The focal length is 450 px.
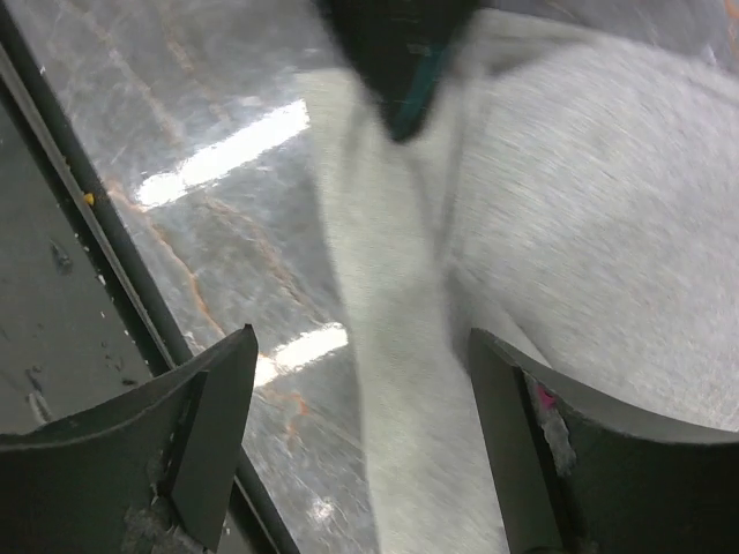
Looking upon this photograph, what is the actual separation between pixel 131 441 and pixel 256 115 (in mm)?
176

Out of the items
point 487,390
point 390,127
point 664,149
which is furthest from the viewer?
point 664,149

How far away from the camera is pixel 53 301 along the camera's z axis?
9.06 inches

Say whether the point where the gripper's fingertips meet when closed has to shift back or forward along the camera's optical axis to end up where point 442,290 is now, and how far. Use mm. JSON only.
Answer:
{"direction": "forward", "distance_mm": 74}

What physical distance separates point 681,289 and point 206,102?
0.810ft

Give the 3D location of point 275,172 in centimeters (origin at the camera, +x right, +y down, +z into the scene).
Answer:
(-4.4, -5.1, 21.7)

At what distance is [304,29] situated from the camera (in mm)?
206

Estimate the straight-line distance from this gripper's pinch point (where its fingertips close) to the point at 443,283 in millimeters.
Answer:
86

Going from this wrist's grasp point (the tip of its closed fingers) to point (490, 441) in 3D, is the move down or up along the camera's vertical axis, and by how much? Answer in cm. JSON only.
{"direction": "down", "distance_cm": 2.5}

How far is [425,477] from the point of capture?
0.790 feet

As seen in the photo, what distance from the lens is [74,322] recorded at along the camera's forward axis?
0.760 feet

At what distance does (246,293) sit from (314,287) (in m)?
0.035

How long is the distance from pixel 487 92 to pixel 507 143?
2.5 cm

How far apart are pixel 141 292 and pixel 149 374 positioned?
4.4cm

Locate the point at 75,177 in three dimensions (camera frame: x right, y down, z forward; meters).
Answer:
(-0.145, -0.050, 0.222)

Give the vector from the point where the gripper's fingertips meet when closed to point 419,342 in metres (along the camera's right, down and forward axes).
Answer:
(0.028, 0.012, 0.079)

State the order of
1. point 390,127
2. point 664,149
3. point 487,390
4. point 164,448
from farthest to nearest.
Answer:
point 664,149 > point 390,127 > point 487,390 > point 164,448

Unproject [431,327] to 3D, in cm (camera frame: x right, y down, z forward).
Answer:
(3.2, 2.5, 22.7)

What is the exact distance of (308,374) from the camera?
233 mm

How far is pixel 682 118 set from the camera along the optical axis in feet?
0.675

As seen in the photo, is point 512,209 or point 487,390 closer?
point 487,390

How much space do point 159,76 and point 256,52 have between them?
48 mm

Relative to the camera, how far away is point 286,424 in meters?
0.239

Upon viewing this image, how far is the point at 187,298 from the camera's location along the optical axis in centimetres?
22.9

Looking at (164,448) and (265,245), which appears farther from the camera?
(265,245)

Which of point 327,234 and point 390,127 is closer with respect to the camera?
point 390,127

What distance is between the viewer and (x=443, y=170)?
0.213 meters
